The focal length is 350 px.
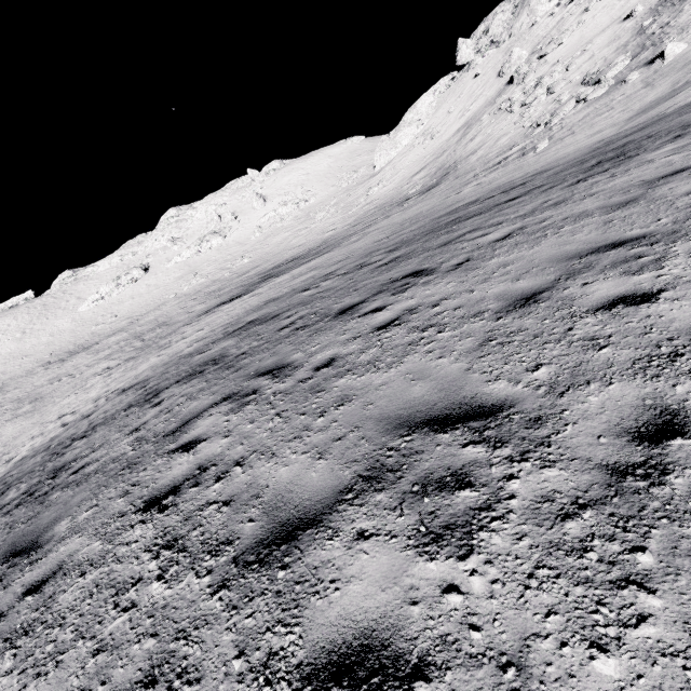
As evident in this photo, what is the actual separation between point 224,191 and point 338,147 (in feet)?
88.1

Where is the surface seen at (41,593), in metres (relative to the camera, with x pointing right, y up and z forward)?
(-3.09, -2.52, 3.51)

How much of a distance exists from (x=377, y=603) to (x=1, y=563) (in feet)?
18.1

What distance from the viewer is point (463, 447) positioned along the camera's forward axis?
277 centimetres

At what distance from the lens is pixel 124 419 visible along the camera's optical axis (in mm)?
8906

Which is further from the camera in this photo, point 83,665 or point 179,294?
point 179,294

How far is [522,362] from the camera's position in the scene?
11.4 feet

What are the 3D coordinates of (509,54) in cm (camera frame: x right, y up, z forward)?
(1880, 3345, 3972)

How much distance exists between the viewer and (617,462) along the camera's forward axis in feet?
7.10

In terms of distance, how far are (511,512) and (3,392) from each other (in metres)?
56.0

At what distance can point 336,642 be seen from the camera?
1.89 m

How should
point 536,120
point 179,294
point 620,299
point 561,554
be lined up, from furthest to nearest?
point 179,294 → point 536,120 → point 620,299 → point 561,554

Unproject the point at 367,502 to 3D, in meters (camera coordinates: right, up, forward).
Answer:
(0.17, -1.21, 2.66)

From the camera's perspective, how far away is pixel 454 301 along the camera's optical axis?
5.68 meters

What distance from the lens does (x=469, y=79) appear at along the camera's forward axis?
45.9 m

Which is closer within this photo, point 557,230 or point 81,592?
point 81,592

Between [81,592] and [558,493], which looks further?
[81,592]

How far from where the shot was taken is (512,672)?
1514 millimetres

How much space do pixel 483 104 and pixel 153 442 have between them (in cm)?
4694

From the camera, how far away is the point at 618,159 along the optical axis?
10.6 m

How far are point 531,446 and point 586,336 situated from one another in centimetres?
160

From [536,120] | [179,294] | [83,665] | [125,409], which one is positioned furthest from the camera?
[179,294]

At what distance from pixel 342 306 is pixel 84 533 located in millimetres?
6249
